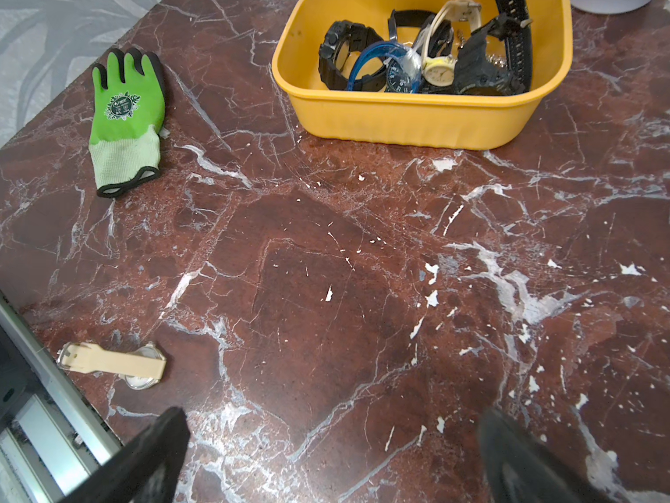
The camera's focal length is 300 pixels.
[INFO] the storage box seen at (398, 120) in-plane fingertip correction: right by 2.2 inches, up by 2.7 inches
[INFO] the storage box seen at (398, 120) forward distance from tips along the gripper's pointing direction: 8.5 inches
